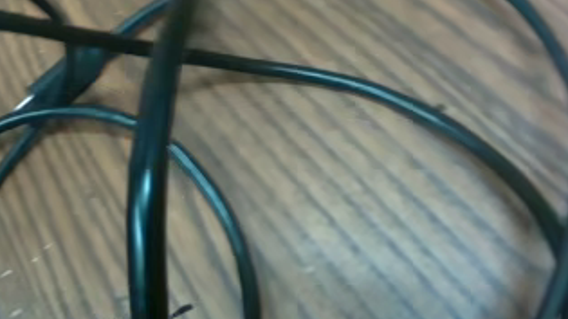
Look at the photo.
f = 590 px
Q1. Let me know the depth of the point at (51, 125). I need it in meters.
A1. The point at (51, 125) sits about 0.188m away.

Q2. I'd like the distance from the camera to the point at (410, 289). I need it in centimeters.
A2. About 16.8cm.

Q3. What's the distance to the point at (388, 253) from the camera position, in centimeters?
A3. Somewhere near 17.1cm.

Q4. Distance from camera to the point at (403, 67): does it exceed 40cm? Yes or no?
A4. no

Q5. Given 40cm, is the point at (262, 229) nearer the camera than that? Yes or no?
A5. yes

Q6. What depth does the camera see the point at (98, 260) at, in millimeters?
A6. Roughly 172mm from the viewpoint.

